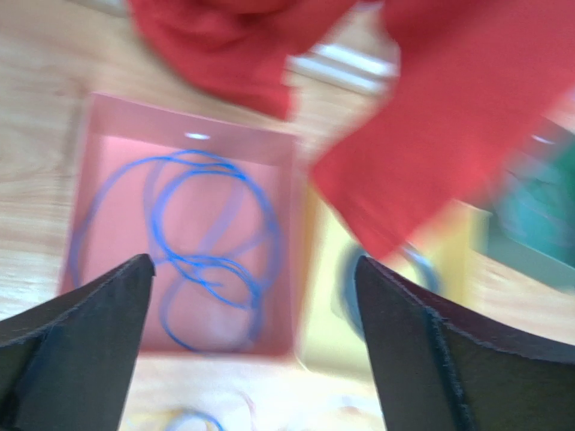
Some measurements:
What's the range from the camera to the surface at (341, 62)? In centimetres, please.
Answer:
The surface at (341, 62) sits about 45.0 cm away.
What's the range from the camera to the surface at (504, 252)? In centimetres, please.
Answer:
The surface at (504, 252) sits about 48.5 cm away.
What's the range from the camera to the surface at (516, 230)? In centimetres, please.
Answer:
The surface at (516, 230) sits about 55.1 cm away.
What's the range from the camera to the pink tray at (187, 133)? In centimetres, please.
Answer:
The pink tray at (187, 133) sits about 34.9 cm away.
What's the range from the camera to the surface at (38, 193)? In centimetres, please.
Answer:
The surface at (38, 193) sits about 31.4 cm away.
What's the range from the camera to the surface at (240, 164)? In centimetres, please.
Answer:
The surface at (240, 164) sits about 40.1 cm away.
